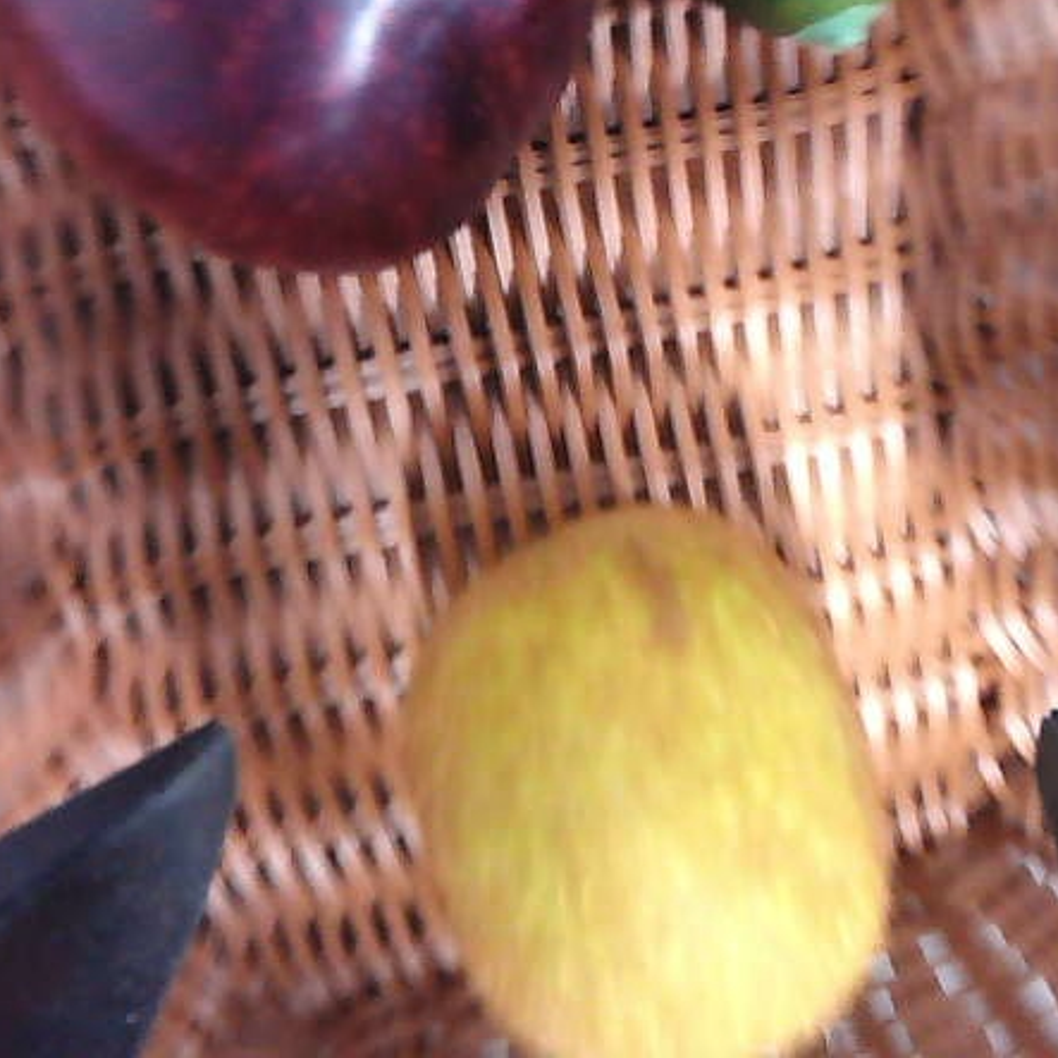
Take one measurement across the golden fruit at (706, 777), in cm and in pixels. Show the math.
Physical size ≈ 5.5 cm
Opposite edges: (429, 863), (860, 730)
Apparent size = √((860 - 429)² + (863 - 730)²) = 451 px
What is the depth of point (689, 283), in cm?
15.9
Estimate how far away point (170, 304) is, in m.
0.151
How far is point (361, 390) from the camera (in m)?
0.156
